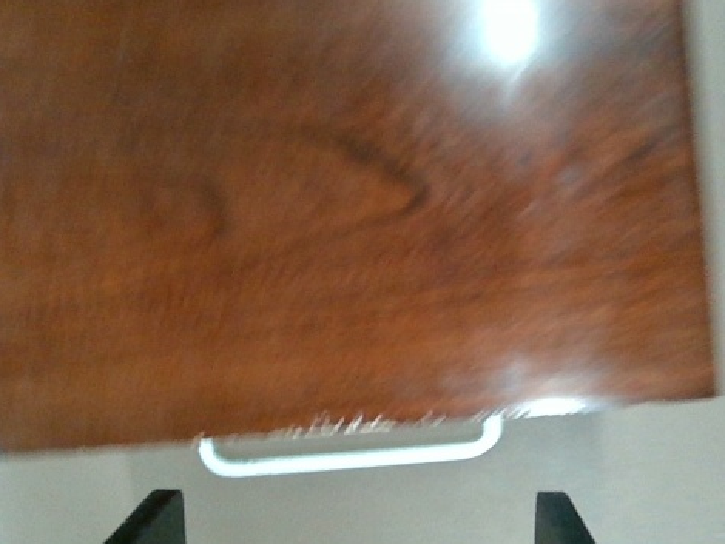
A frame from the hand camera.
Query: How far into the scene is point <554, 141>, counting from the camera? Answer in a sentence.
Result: I'd say 24.5cm.
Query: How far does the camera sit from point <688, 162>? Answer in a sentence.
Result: The camera is 23.7cm from point <688, 162>.
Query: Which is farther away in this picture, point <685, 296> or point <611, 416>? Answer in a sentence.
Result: The more distant is point <611, 416>.
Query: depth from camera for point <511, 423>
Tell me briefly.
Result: Approximately 46.4cm.
